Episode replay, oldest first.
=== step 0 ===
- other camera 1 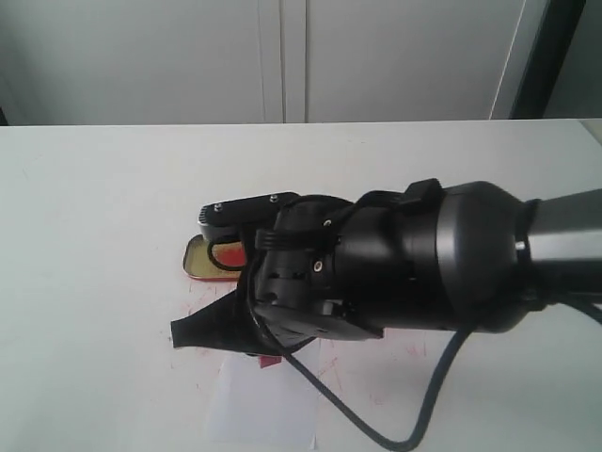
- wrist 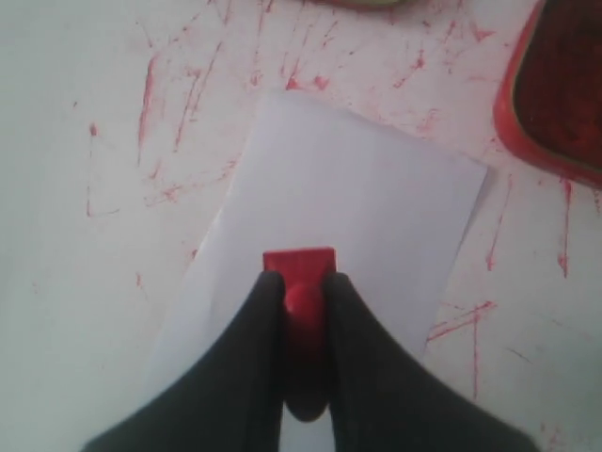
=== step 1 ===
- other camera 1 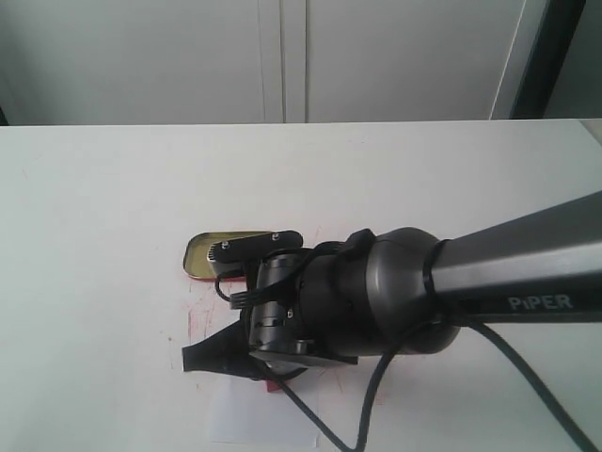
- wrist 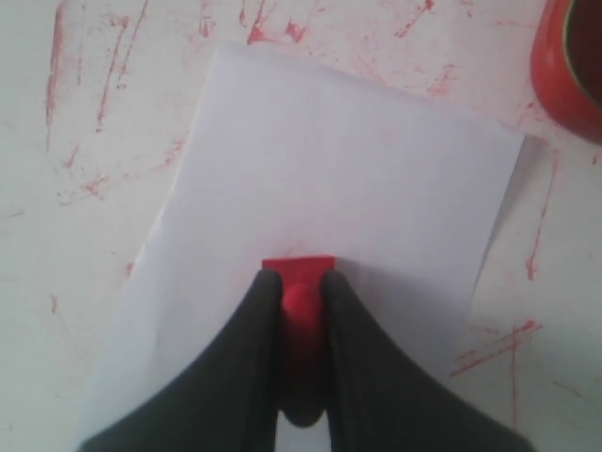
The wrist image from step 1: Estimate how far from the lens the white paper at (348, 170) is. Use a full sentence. Looking through the camera, the white paper at (348, 170) is about 15.3 cm away.
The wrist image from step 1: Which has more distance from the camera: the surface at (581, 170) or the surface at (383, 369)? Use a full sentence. Measured from the camera, the farther of the surface at (383, 369) and the surface at (581, 170) is the surface at (581, 170).
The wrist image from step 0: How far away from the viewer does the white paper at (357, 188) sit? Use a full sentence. The camera sees the white paper at (357, 188) at a depth of 21.3 cm.
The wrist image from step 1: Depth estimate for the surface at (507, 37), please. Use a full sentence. Relative to the camera, the surface at (507, 37) sits at a depth of 15.6 cm.
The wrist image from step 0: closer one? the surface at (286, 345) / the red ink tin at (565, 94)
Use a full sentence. Of the surface at (286, 345) and the red ink tin at (565, 94), the camera is closer to the surface at (286, 345).
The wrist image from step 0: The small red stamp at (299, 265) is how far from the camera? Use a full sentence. In camera coordinates, the small red stamp at (299, 265) has a depth of 12.0 cm.
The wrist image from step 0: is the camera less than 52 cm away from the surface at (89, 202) yep
